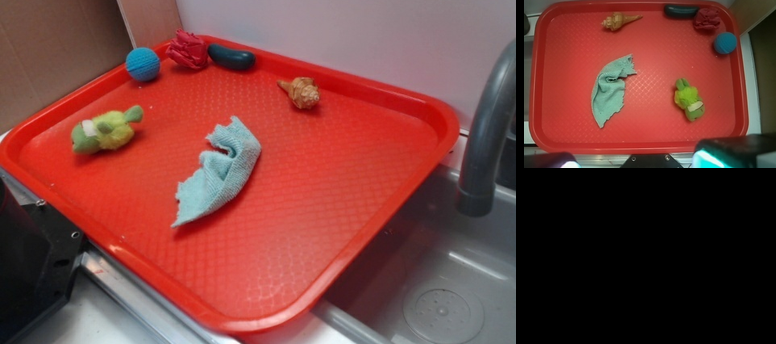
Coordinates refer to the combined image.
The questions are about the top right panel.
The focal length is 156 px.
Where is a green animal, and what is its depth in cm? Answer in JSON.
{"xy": [689, 99], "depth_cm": 26.0}
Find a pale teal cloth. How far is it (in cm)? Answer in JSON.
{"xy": [609, 88], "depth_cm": 27.4}
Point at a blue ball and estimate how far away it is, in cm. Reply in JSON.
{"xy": [725, 42], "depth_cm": 28.2}
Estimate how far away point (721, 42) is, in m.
0.28
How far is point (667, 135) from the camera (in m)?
0.28
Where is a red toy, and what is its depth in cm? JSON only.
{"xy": [707, 19], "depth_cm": 28.2}
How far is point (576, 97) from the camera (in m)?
0.29
